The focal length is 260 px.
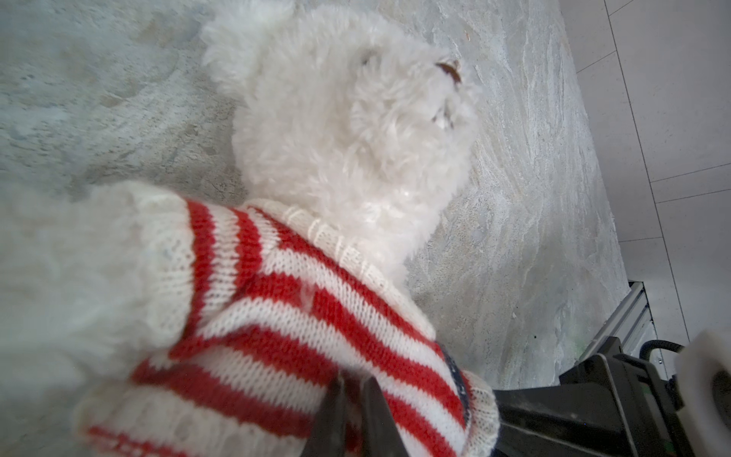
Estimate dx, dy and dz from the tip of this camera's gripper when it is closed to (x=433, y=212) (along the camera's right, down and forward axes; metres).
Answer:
(0.034, -0.063, 0.012)

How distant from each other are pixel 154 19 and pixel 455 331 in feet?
0.953

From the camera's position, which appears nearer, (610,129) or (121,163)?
(121,163)

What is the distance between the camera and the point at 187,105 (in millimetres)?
143

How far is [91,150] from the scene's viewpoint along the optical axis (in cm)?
12.1

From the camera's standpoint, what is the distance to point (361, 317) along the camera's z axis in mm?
90

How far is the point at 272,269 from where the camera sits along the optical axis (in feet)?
0.262

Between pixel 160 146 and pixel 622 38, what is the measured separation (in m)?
0.744

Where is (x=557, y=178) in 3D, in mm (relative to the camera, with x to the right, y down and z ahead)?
(305, -91, 378)

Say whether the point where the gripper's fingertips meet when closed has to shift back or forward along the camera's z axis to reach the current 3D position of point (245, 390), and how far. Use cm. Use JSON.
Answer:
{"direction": "back", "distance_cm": 2.4}

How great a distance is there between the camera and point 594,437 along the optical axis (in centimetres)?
12.2

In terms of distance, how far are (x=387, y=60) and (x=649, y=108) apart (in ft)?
2.172

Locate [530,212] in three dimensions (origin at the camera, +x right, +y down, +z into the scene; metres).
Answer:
(0.227, -0.037, 0.325)

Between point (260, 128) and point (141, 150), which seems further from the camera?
point (141, 150)

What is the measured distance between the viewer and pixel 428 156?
9.2 centimetres

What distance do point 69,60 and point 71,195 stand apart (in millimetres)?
61

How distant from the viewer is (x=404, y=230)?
0.104m

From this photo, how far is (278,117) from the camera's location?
99 millimetres

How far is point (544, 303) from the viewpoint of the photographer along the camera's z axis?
315mm

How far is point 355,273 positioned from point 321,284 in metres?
0.012

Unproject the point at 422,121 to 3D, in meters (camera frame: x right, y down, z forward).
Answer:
(0.025, -0.040, 0.089)

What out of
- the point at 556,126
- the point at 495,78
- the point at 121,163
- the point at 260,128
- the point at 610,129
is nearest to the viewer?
the point at 260,128

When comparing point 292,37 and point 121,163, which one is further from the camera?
point 121,163

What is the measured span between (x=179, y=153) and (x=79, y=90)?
0.046 metres

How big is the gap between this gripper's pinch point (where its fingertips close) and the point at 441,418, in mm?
43

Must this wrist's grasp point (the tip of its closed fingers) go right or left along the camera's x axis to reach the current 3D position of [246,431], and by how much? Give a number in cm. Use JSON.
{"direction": "left", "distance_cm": 2.8}

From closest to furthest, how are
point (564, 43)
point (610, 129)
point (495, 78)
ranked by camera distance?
point (495, 78), point (564, 43), point (610, 129)
